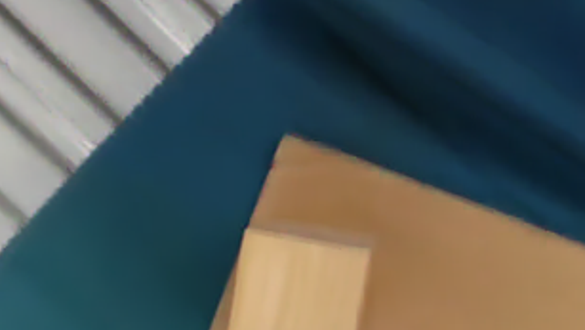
How far is the spot at (477, 237) from where the picture was taken in mm? Reply in plain English. -> The z-distance from the camera to the spot at (477, 237) is 446 mm.
Would the spot at (401, 313) be more than 200 mm from the camera in this shot? -> yes
How far off is the spot at (311, 306) from whoever took this picture in mm? Reply in plain English. -> Seen from the camera, the spot at (311, 306) lies at a depth of 398 mm.
What depth would a depth sensor at the camera report for the spot at (69, 193) in mm? Reply in plain English. -> In this image, the depth of the spot at (69, 193) is roughly 474 mm.
The spot at (218, 315) closer than 700 mm to the lens? -> yes
I'd like the distance from the camera to the spot at (418, 256). (Unit: mm) Reply in plain English. -> In camera coordinates, the spot at (418, 256) has a depth of 449 mm.
